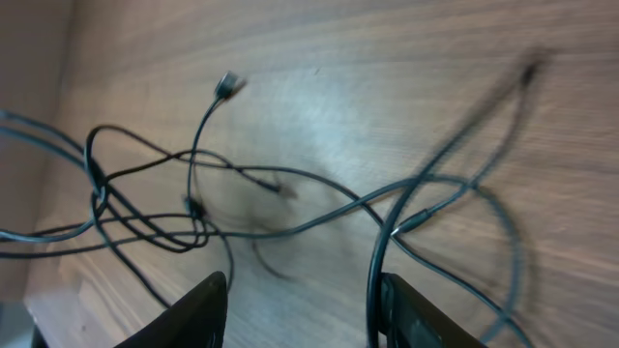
Query: Gripper-frame vertical error to the plug seen at (230, 83)?
Result: Moving 1.9 cm up aligns it.
Query: distance from camera to the plug seen at (230, 83)?
Result: 33.4 cm, roughly.
Query: The plug seen at (230, 83) — left of the gripper or not? Reply YES or NO.
Result: YES.
